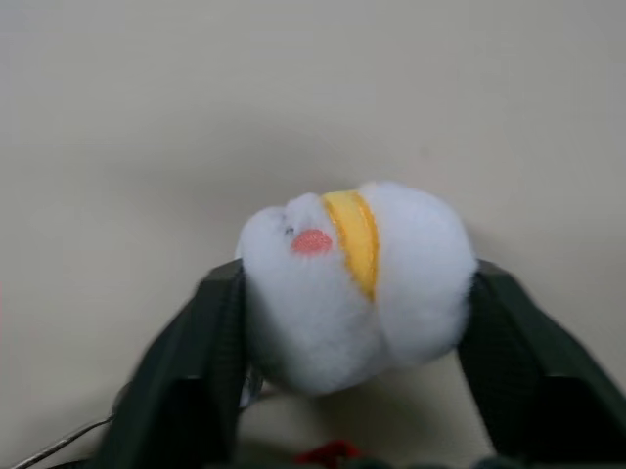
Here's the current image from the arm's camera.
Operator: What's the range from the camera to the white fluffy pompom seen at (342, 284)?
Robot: 78 mm
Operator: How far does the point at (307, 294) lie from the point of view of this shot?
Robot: 78 mm
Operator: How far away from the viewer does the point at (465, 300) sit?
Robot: 80 mm
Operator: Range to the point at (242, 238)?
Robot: 92 mm
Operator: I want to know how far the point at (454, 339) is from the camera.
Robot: 82 mm
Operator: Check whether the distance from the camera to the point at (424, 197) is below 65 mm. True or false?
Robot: false
